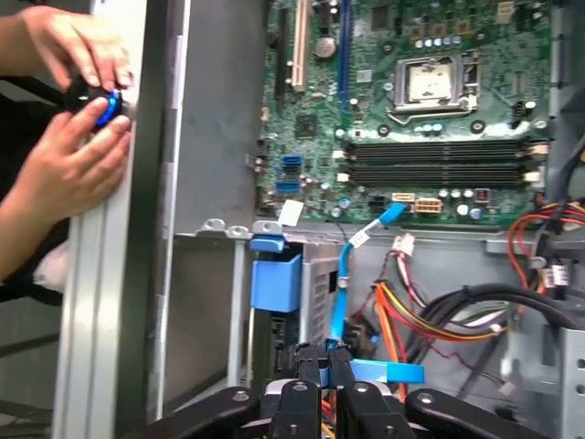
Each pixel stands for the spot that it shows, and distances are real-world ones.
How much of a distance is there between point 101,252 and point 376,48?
39.1cm

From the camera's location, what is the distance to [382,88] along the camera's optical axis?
32.7 cm

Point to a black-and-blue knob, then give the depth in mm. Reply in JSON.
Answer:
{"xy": [113, 107], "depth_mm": 420}

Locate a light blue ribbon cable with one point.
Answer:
(384, 370)

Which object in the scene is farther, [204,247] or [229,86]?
[229,86]

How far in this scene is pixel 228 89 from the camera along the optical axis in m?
0.31

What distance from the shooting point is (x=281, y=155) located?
0.35 metres

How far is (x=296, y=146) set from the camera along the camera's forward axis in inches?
13.82

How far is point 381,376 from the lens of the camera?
0.534 feet

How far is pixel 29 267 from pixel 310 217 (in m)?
0.76

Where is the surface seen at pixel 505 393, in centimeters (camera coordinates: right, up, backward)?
(17.1, -13.6, -28.7)

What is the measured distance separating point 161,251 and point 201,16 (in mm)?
184

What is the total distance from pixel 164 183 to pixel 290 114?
0.18 m

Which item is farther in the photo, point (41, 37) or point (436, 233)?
point (41, 37)

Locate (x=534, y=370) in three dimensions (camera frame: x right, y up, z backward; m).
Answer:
(0.161, -0.098, -0.238)

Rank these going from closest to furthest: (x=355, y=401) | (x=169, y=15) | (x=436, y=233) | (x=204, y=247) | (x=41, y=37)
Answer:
(x=355, y=401), (x=169, y=15), (x=204, y=247), (x=436, y=233), (x=41, y=37)

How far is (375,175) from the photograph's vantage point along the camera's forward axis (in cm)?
31.9

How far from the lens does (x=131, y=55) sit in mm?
446

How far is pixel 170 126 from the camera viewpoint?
0.21m
